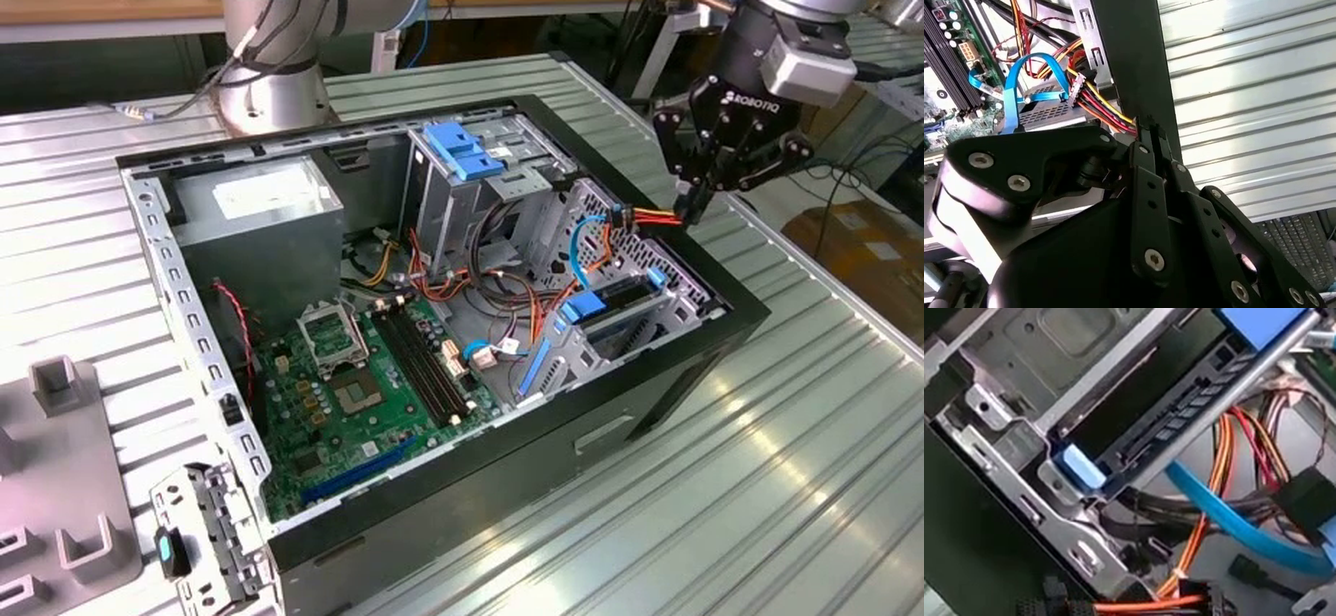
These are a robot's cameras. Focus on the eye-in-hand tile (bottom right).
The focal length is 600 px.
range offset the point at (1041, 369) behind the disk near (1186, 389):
14 cm
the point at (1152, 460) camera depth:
22 cm
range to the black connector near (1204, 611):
19 cm
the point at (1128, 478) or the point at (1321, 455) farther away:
the point at (1321, 455)
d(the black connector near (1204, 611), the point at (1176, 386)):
7 cm
